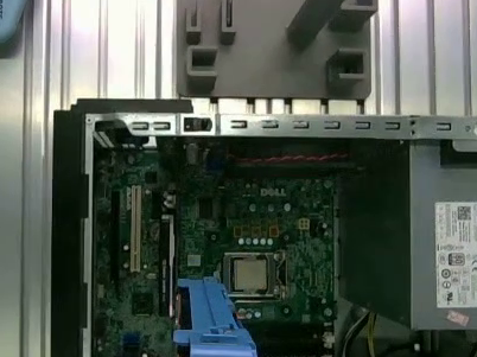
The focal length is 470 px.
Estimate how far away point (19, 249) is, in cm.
49.8
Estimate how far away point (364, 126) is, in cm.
33.3
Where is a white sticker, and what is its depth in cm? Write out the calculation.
Location: (463, 222)
Edge pixels: (464, 203), (464, 306)
Apparent span = 306 - 203 = 103 px
Actual span ≈ 7.6 cm
Distance from the camera = focal length * actual span / apparent span = 470 * 7.6 / 103 = 34.7 cm
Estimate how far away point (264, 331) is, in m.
0.48
